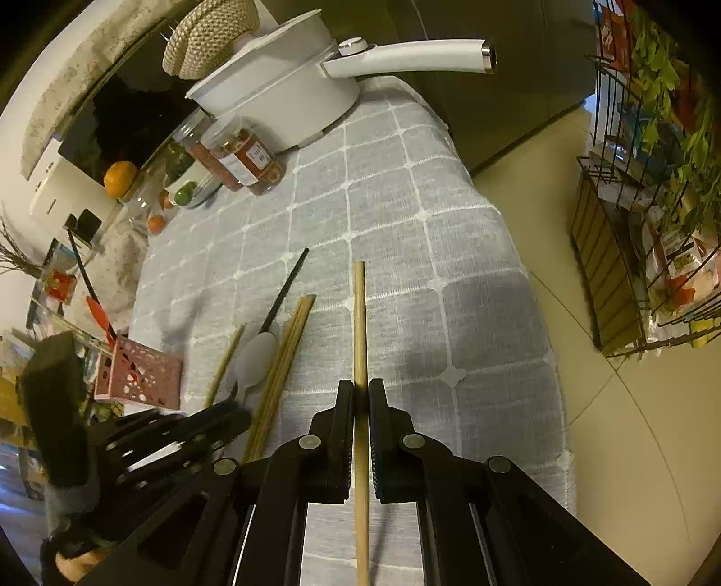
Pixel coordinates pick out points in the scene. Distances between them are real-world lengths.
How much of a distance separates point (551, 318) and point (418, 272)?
14.85 inches

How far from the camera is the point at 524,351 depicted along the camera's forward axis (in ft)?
0.53

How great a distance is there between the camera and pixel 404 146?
264 millimetres

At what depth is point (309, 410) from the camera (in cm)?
20.9

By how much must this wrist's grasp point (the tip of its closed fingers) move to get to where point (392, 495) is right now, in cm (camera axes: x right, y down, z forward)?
(0.7, 1.0, -6.7)

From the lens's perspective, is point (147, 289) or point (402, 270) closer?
point (402, 270)

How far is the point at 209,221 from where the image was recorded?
1.228ft

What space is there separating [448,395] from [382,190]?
0.650 ft

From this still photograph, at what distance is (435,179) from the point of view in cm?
23.4

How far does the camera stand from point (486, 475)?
59 mm

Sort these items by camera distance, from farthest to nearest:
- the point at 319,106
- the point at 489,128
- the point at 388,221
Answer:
the point at 489,128, the point at 319,106, the point at 388,221

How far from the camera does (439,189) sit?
0.23 meters

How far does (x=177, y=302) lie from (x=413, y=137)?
38.0 cm

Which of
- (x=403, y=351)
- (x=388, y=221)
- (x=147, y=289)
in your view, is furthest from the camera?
(x=147, y=289)

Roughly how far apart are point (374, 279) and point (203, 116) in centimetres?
33.2

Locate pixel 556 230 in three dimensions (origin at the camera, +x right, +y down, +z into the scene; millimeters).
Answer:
(415, -186, 468)

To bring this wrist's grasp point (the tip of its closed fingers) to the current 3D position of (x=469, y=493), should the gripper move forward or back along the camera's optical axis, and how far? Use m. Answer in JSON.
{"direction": "back", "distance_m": 0.070}

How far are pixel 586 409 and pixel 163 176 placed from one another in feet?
3.10

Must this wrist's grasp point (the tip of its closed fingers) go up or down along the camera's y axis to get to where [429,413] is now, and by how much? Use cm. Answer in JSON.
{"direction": "down", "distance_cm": 2.7}

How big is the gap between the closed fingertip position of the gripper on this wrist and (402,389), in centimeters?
6.4

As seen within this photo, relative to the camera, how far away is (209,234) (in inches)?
14.12

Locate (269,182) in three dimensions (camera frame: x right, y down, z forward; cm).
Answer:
(-12.4, -17.9, 32.4)

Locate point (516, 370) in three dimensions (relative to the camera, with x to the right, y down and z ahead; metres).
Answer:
(0.100, 0.034, 0.158)

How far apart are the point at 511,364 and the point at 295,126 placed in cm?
37.2

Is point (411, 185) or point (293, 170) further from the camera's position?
point (293, 170)

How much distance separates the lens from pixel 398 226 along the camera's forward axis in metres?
0.23
